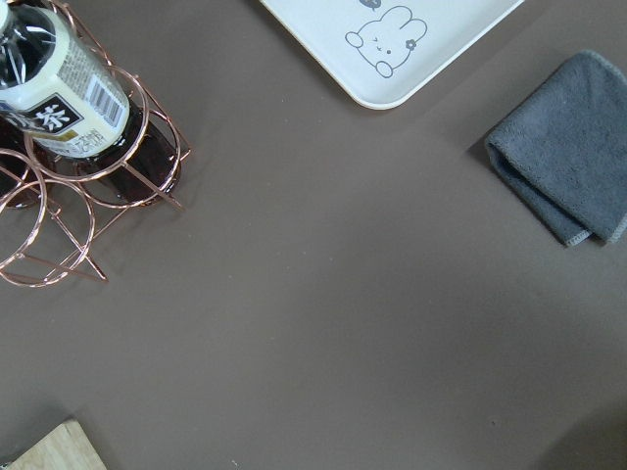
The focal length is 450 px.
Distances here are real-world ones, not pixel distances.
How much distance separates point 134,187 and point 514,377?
33.6cm

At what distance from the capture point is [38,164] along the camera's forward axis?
0.974 feet

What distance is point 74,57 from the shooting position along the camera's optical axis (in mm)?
251

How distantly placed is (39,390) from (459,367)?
1.178ft

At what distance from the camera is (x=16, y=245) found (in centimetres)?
42.3

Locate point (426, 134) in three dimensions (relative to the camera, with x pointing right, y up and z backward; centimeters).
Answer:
(9.8, 8.6, -39.6)

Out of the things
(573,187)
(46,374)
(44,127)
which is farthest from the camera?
(46,374)

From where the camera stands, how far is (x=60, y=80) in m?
0.246

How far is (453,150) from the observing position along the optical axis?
390 millimetres

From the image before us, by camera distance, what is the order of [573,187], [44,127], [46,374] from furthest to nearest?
[46,374], [573,187], [44,127]

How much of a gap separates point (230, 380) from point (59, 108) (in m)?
0.240

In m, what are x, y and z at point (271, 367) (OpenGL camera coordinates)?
(-0.035, -0.111, -0.375)

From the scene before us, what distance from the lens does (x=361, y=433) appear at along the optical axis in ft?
1.174

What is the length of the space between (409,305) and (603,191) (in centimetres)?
17.8

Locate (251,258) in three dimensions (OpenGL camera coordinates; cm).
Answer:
(-5.5, -2.2, -39.4)

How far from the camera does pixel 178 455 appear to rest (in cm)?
37.1

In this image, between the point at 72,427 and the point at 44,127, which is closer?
the point at 44,127

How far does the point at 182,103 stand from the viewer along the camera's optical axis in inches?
16.93

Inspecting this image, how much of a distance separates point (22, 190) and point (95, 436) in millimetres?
214

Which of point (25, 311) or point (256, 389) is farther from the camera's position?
point (25, 311)

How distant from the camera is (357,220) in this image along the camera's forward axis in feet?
1.277

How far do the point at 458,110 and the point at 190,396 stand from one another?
0.335 m

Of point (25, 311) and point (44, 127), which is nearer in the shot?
point (44, 127)
